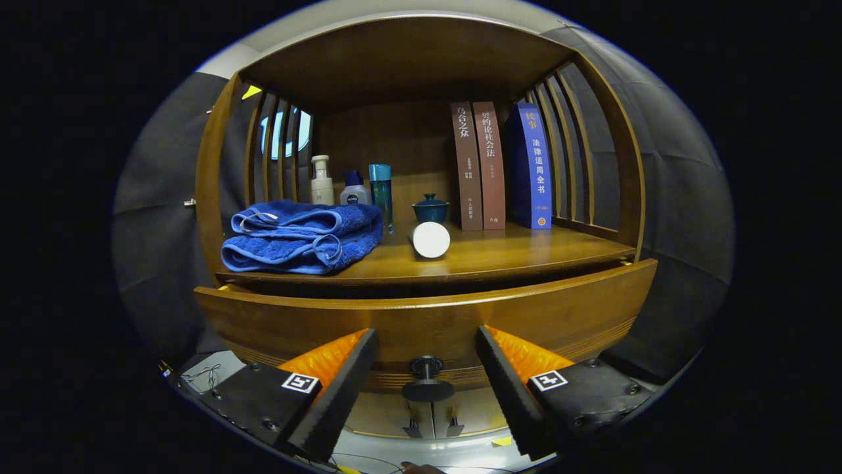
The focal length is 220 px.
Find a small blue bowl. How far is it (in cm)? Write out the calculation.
Location: (431, 209)
Edge pixels: (412, 207), (446, 208)
Size in pixels = √((446 − 412)² + (208 − 207)²) = 34 px
Real size ≈ 6.2 cm
Distance from the camera = focal length × real size ÷ size in pixels = 220 × 6.2 ÷ 34 = 40.1 cm
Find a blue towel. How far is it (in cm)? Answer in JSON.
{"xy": [299, 237], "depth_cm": 18.0}
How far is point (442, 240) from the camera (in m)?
0.202
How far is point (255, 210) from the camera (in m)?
0.206
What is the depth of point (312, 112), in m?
0.383
